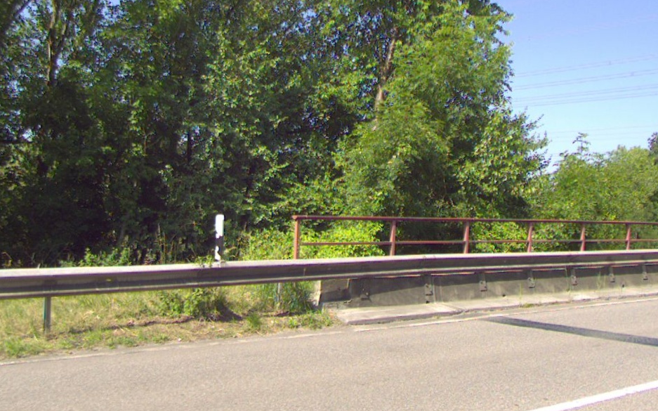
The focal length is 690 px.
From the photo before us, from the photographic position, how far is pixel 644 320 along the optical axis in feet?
33.8

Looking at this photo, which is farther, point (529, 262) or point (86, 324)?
point (529, 262)

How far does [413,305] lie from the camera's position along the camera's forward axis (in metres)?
10.5

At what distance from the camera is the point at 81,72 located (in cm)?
1609

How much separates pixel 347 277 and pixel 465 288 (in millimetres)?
2562

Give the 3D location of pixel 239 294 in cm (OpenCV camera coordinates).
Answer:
(-128, 120, 965)

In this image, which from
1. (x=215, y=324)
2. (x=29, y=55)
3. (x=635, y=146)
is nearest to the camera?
(x=215, y=324)

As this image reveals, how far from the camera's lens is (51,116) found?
59.3 feet

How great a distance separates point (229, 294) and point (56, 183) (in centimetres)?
982

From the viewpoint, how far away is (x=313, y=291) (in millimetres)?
10006

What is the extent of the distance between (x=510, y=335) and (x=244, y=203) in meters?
9.62

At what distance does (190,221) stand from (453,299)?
312 inches

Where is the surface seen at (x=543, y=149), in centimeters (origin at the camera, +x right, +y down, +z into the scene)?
(613, -155, 2107)

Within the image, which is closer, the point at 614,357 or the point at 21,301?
the point at 614,357

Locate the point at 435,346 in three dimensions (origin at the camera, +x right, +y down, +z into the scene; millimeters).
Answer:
(1152, 1507, 7885)

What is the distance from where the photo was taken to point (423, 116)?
59.1 ft

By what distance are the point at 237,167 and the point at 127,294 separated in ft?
31.7

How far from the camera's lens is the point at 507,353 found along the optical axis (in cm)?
769

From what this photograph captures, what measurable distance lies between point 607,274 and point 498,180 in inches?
124

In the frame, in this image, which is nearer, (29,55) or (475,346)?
(475,346)

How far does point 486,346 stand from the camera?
800 cm

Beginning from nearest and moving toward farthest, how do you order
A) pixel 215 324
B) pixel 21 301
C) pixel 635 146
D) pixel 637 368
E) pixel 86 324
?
pixel 637 368 → pixel 86 324 → pixel 215 324 → pixel 21 301 → pixel 635 146

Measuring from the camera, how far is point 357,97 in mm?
21336
